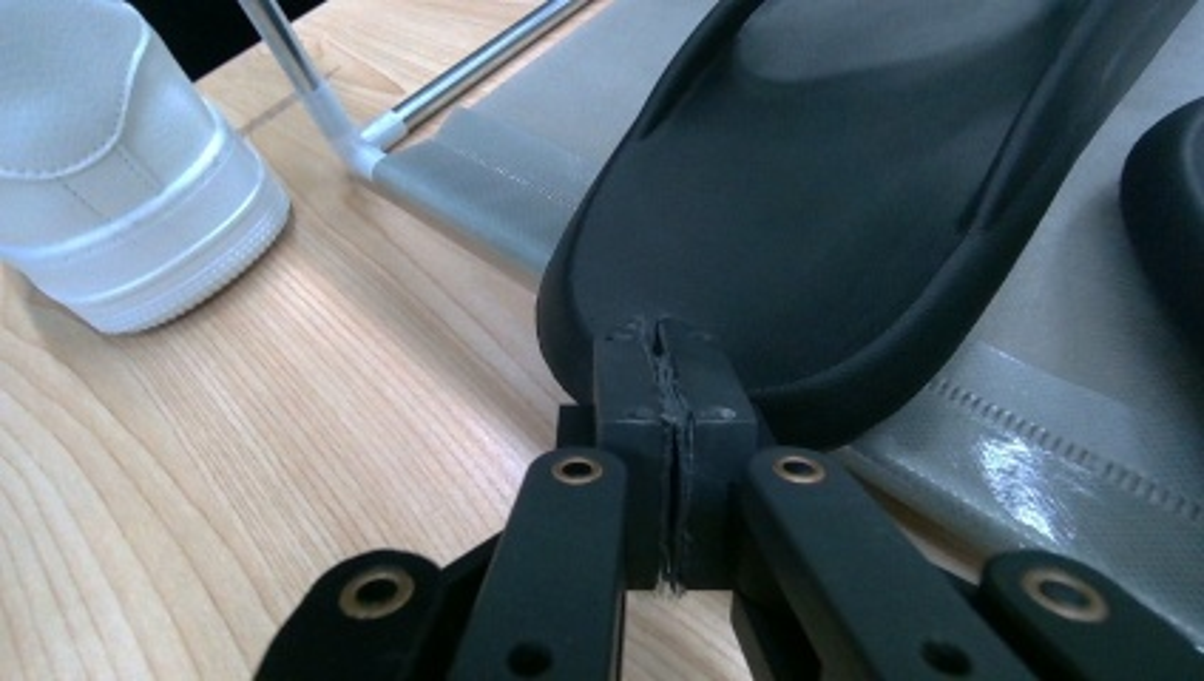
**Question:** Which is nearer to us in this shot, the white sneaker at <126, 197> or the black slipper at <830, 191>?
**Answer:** the black slipper

